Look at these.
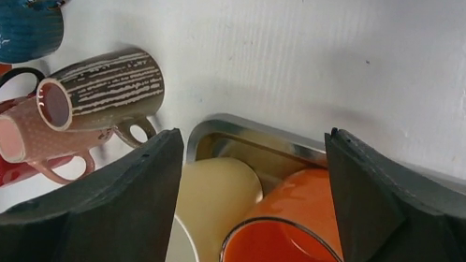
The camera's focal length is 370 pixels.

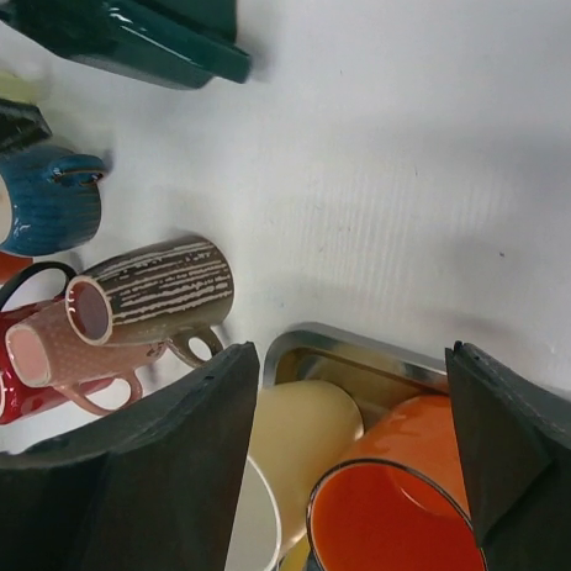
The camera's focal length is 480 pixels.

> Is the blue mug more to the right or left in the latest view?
Left.
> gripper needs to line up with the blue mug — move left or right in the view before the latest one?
Left.
